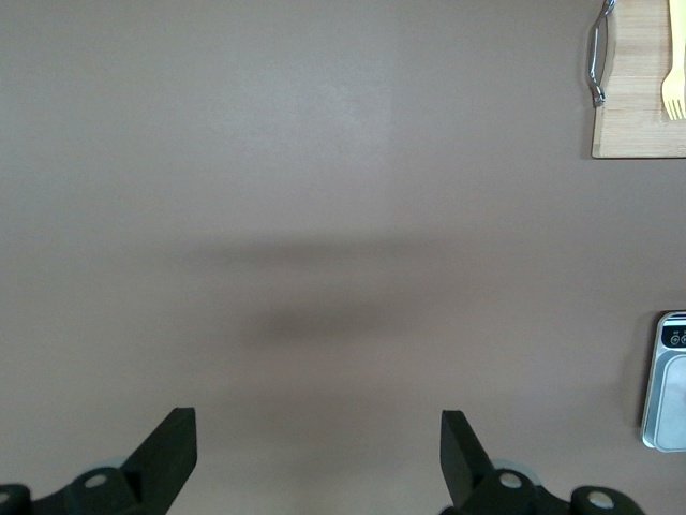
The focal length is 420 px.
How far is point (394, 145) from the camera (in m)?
0.49
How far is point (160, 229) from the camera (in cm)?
49.4
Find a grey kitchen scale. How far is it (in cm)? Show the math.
Position in the image: (662, 431)
Endpoints: (664, 315), (664, 451)
Size in the image = 451 − 315 = 136 px
Physical size ≈ 19.2 cm
Depth = focal length × physical size ÷ size in the image = 420 × 19.2 ÷ 136 = 59.3 cm
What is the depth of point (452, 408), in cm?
57.1
